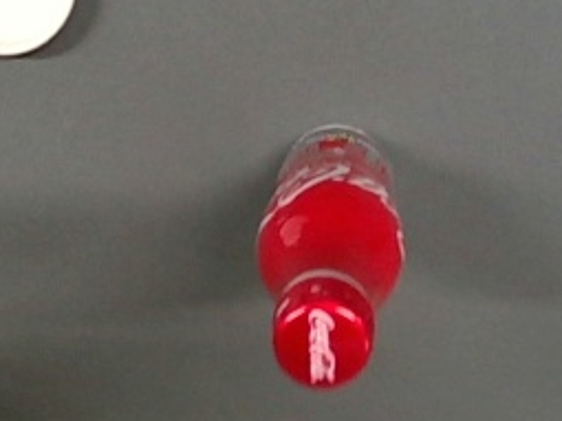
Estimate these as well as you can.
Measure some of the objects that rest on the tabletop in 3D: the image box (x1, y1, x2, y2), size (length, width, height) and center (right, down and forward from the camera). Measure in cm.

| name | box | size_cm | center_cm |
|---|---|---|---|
| red bottle | [258, 126, 403, 388] | [4.7, 3.8, 18.3] | [1.8, 0.2, 31.0] |

